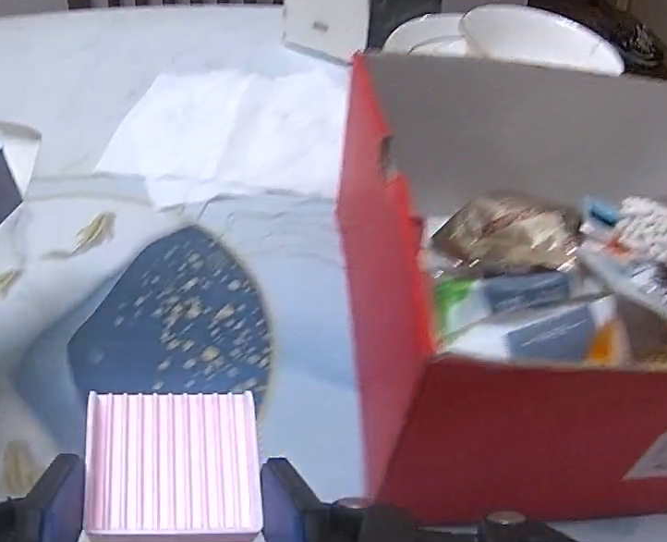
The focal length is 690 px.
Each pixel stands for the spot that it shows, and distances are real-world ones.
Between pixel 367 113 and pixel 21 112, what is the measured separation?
31.1 cm

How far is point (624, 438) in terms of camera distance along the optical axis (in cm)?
22.7

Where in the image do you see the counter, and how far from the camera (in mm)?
[25,94], 501 mm

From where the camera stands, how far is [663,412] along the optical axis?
21.7 centimetres

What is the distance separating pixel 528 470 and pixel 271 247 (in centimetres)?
20.3

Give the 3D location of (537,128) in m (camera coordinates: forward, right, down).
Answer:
(0.380, 0.120, -0.081)

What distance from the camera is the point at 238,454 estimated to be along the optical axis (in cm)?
15.1

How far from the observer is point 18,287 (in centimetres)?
34.6

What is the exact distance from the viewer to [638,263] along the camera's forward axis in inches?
12.72

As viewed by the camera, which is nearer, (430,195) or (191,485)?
(191,485)

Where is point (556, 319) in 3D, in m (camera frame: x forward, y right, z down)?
(0.293, 0.100, 0.020)

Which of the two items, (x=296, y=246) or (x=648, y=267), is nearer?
(x=648, y=267)

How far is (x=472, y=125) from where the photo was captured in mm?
377

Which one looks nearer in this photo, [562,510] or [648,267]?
[562,510]

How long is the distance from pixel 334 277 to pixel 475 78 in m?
0.133

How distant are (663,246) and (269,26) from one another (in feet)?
1.413

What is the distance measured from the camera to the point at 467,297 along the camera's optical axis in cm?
29.6

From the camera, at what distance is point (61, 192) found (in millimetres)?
410
